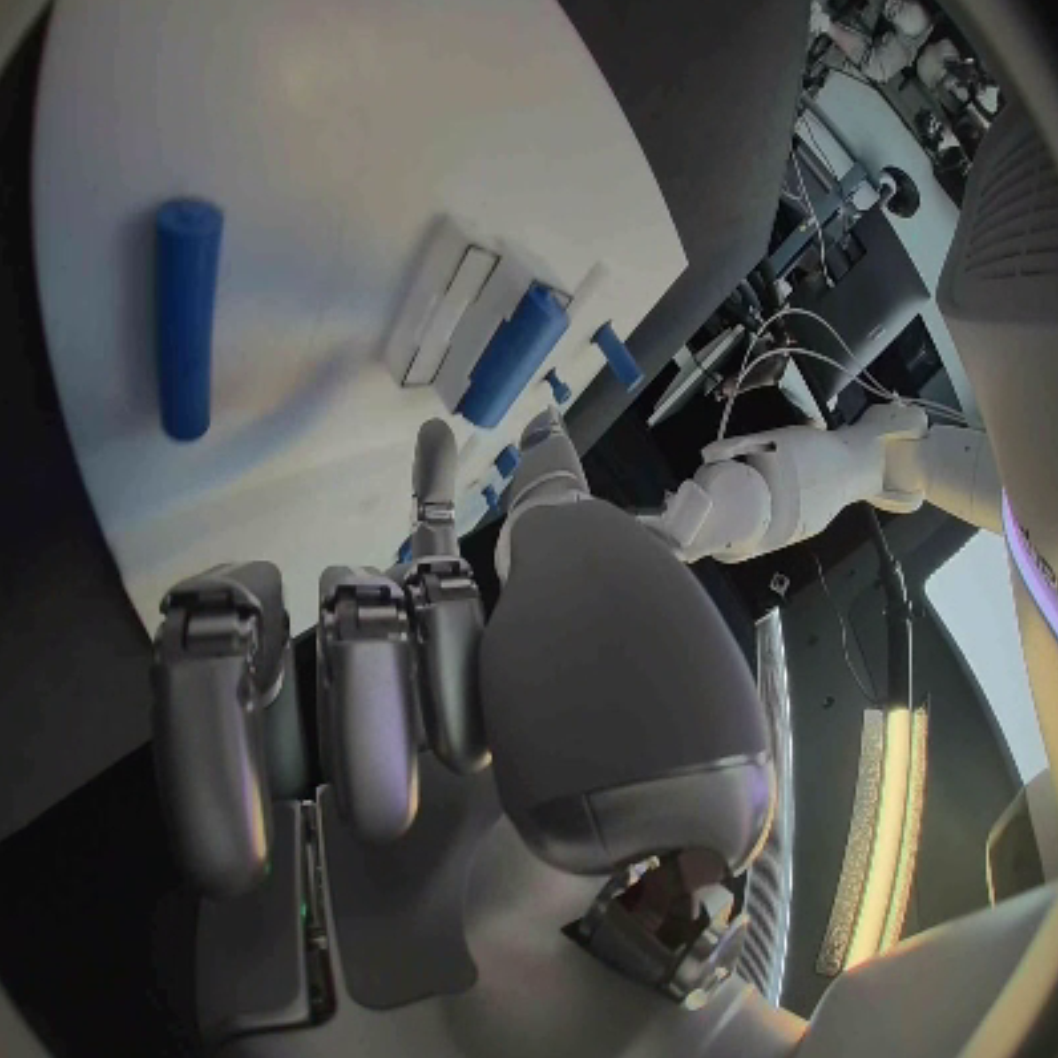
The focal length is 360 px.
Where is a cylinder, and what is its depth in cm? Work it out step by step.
Location: (514, 354)
Endpoints: (466, 419), (557, 294)
Apparent size = √((557 - 466)² + (419 - 294)²) = 155 px
True size ≈ 6.1 cm
Depth = focal length × true size / apparent size = 360 × 6.1 / 155 = 14.2 cm
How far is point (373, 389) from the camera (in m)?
0.14
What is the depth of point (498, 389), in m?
0.15
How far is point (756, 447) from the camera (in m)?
0.33
